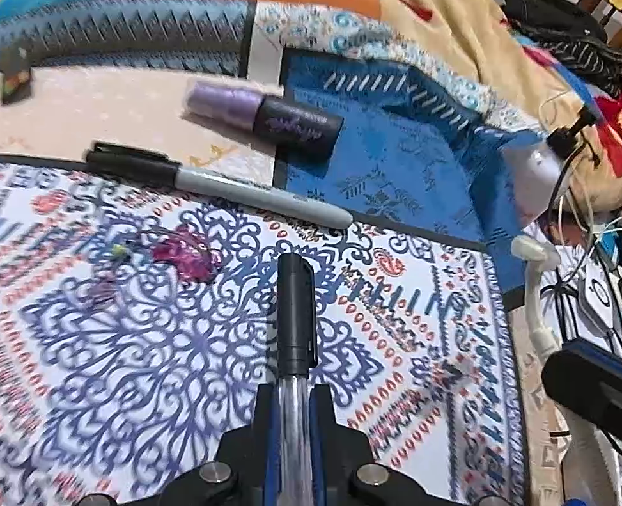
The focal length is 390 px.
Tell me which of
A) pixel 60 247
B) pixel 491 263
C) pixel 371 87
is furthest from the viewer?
pixel 371 87

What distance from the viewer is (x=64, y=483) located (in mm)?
94

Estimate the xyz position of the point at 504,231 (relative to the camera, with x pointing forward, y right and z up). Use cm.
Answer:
(23.6, 12.7, 1.7)

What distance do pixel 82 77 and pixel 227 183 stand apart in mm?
132

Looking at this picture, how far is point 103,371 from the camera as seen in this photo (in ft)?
0.392

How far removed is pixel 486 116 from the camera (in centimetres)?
33.9

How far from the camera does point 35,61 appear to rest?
25.1 centimetres

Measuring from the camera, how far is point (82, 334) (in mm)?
124

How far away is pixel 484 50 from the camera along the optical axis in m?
0.400

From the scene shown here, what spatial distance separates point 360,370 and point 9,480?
0.463ft

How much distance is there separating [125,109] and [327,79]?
167mm

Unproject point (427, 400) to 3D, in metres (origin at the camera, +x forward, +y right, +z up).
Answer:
(0.153, 0.050, -0.061)

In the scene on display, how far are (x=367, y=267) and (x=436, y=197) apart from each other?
0.257 feet

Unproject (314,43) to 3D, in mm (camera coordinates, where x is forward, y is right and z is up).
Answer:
(282, 4, 167)

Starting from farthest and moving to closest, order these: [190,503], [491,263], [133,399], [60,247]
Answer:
[491,263], [60,247], [133,399], [190,503]

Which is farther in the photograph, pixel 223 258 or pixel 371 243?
pixel 371 243

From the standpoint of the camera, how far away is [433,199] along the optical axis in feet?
0.735

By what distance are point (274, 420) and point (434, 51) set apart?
0.361 metres

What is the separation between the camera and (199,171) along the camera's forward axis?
16.6 centimetres

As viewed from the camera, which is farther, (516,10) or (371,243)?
(516,10)

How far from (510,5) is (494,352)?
4.050 ft

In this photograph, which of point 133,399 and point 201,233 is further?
point 201,233

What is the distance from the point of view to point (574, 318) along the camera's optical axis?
13.56 inches
